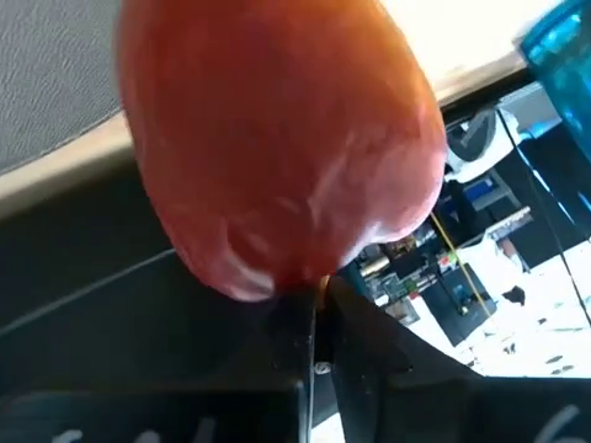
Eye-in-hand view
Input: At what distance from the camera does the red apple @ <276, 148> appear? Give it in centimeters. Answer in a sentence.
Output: The red apple @ <276, 148> appears at a camera distance of 8.6 centimeters.
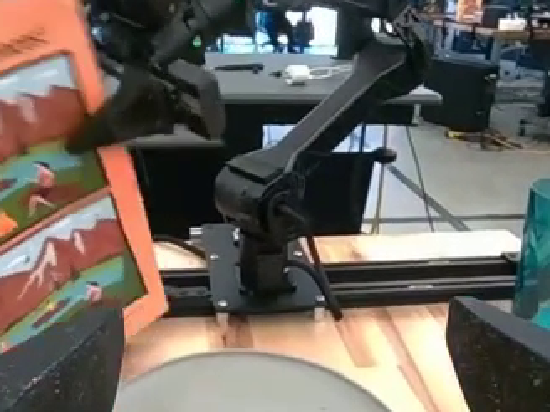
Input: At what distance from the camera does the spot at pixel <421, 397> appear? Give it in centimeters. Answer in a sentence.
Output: The spot at pixel <421, 397> appears at a camera distance of 49.6 centimeters.
